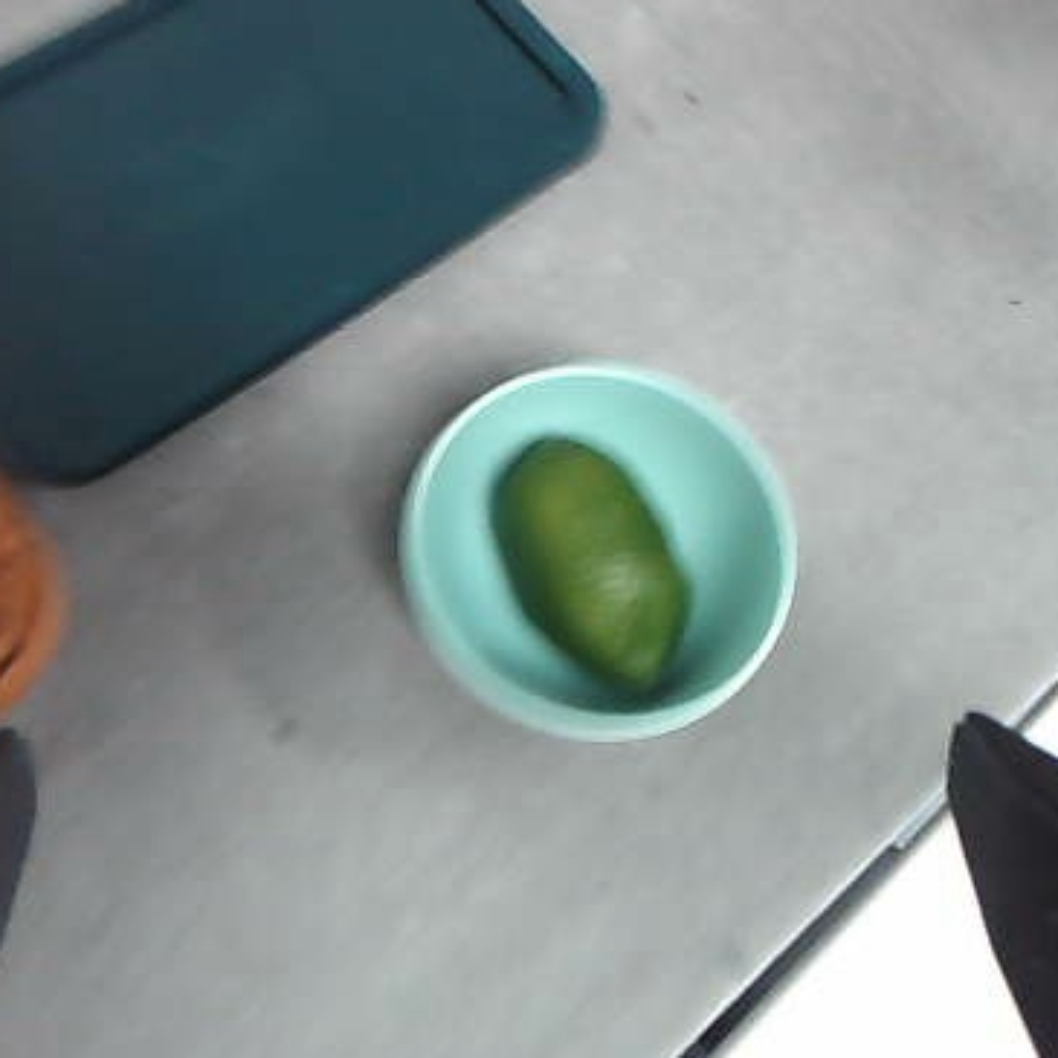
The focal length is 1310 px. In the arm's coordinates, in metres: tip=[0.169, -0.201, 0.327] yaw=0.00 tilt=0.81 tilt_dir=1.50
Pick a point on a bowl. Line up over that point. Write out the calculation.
Bowl: pixel (734, 505)
Spot straight below the gripper: (435, 983)
Offset right in the image ≈ 0.095 m
Offset up in the image ≈ 0.141 m
Image right, in the arm's axes = (cos(yaw), sin(yaw)) = (cos(0.00), sin(0.00)) = (1.000, 0.000)
Image up, in the arm's axes = (-sin(yaw), cos(yaw)) = (0.000, 1.000)
Move = offset right × image right + offset up × image up = 0.095 × (1.000, 0.000) + 0.141 × (0.000, 1.000) = (0.095, 0.141) m
Goal = tip + move = (0.169, -0.201) + (0.095, 0.141) = (0.264, -0.060) m
Distance to move = √(0.095² + 0.141²) = 0.170 m
Lined up to begin with (within 0.02 m)? 0.170 ≥ 0.02, so no
